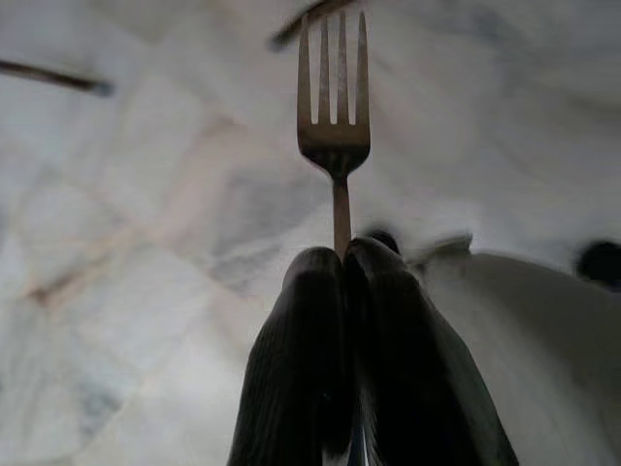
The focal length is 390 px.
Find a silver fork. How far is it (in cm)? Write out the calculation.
Pixel: (337, 148)
Edge pixels: (298, 136), (369, 136)
Size in pixels = 369 - 298 = 71 px
Physical size: about 2.2 cm
Depth = focal length * physical size / size in pixels = 390 * 2.2 / 71 = 12.1 cm
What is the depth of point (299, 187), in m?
0.665
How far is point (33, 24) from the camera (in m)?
0.831
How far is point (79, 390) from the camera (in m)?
0.745
